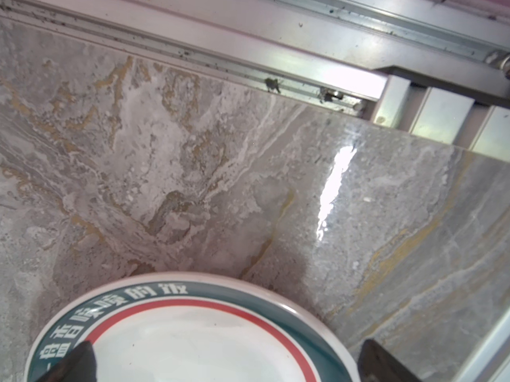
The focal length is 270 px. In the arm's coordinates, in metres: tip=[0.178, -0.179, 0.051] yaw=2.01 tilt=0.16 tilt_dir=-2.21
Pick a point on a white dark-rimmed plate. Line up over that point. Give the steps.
White dark-rimmed plate: at (221, 369)
Spot straight below the gripper: (226, 303)
Gap right in the picture ~ -0.003 m
Gap up in the picture ~ -0.052 m
Picture right, in the arm's axes = (cos(yaw), sin(yaw)) = (cos(2.01), sin(2.01)) = (-0.425, 0.905)
Picture up, in the arm's axes = (-sin(yaw), cos(yaw)) = (-0.905, -0.425)
Move = gap right * picture right + gap up * picture up = -0.003 * (-0.425, 0.905) + (-0.052) * (-0.905, -0.425) = (0.048, 0.019) m
Goal = tip + move = (0.178, -0.179) + (0.048, 0.019) = (0.226, -0.160) m
Distance to move = sqrt(0.048**2 + 0.019**2) = 0.052 m
Lined up before the move (within 0.02 m)? 0.052 >= 0.02, so no
